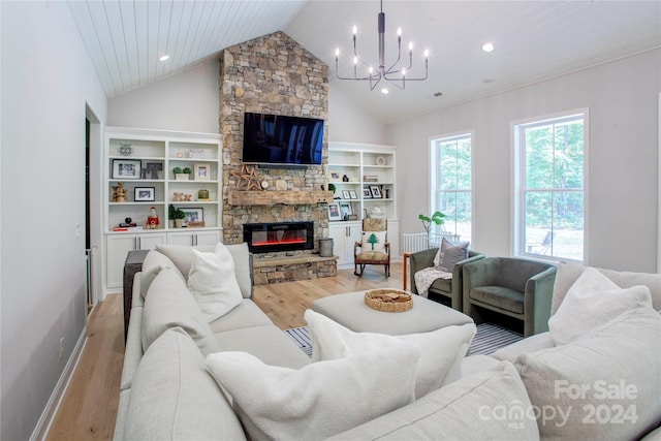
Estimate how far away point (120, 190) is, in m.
5.293
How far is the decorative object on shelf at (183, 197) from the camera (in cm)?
571.5
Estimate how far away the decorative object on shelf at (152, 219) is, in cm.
546.1
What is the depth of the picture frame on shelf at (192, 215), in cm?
588.7
